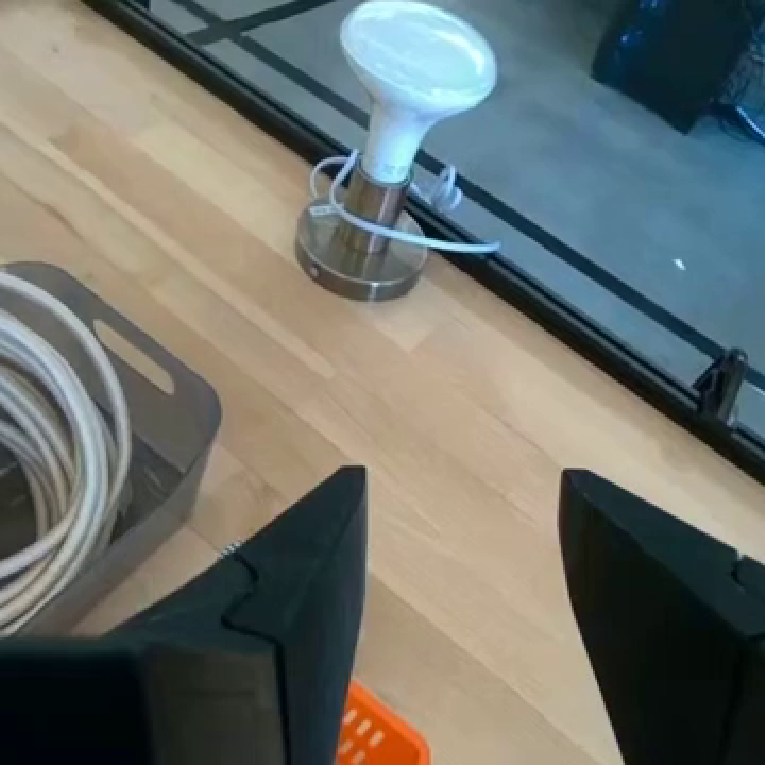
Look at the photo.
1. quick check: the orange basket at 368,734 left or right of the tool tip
left
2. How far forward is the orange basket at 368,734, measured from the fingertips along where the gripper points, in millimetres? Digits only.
112
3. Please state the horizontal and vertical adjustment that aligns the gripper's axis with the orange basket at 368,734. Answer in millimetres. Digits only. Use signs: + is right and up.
-25, -174
